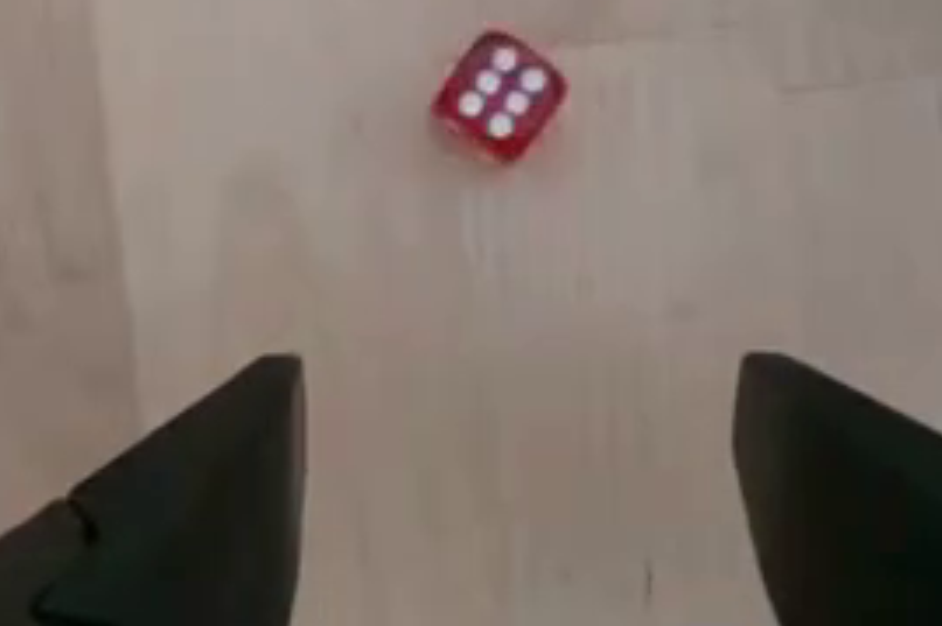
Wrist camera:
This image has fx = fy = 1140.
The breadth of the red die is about 0.015 m.
